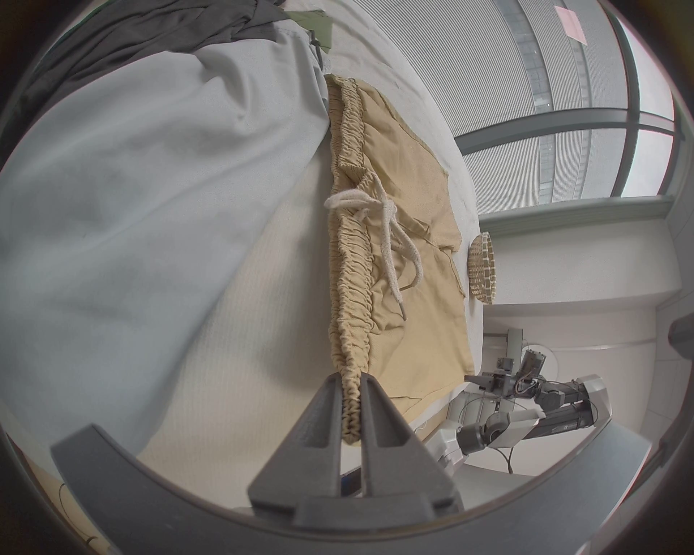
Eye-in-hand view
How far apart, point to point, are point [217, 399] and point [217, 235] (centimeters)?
9.5 centimeters.
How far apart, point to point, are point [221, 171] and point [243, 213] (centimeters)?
2.6 centimeters.
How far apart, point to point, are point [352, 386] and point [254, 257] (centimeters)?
9.5 centimeters.
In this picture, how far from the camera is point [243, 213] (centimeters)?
8.7 centimeters.
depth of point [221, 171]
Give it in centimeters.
7.7 centimeters.
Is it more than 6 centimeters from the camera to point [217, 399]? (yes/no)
Yes.
